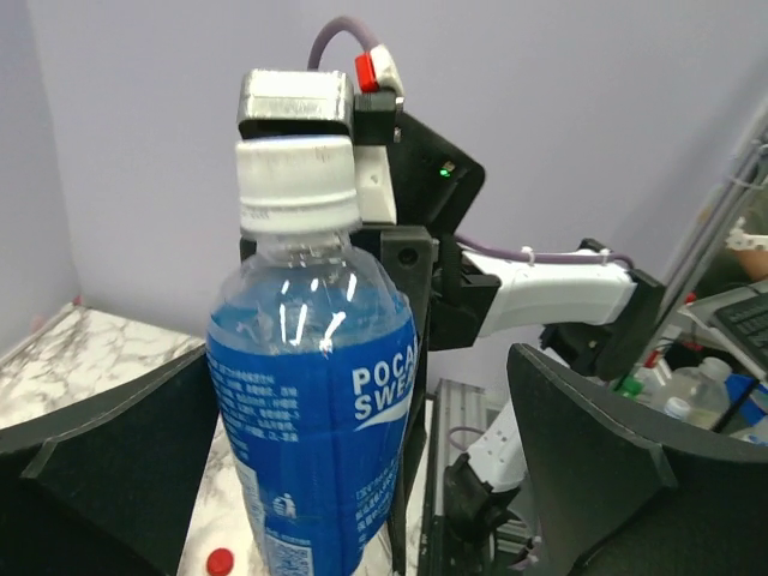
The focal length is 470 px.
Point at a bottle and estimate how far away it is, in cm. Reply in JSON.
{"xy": [313, 347], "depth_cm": 10.8}
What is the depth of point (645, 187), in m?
0.691
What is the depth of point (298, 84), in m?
0.170
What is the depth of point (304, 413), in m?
0.110
